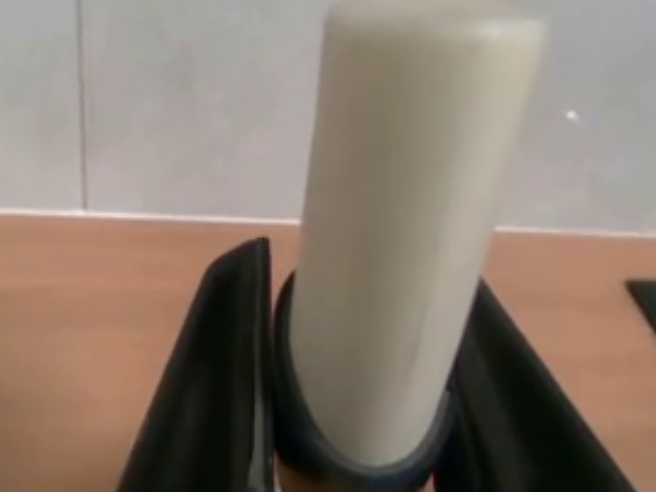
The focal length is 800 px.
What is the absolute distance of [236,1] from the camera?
24.34 inches

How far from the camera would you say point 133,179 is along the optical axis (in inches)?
28.13

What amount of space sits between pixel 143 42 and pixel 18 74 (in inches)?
4.26

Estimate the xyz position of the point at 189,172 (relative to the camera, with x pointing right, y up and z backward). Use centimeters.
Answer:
(-12.7, 6.7, -72.5)

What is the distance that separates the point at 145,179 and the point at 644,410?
456mm

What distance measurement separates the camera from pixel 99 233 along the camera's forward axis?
2.249 ft

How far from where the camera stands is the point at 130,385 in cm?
56.3

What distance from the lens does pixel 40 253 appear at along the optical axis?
64.9 cm

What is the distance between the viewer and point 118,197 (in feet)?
2.350

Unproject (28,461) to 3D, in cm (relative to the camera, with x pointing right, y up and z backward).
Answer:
(-19.5, -14.0, -49.6)

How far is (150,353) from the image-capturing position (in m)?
0.593

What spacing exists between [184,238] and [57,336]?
161 millimetres

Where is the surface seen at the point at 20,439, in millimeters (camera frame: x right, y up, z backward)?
(-204, -128, -507)

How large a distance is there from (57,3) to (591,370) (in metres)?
0.499

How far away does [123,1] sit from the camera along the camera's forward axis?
60.9 cm

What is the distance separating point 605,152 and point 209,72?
364 millimetres

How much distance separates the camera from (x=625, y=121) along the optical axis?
716 millimetres
